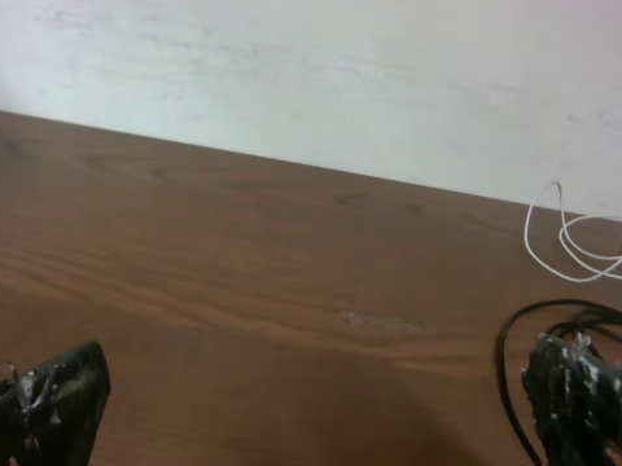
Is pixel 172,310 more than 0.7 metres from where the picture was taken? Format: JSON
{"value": false}
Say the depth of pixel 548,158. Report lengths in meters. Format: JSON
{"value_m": 0.578}
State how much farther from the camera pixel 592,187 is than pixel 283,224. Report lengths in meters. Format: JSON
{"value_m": 0.118}
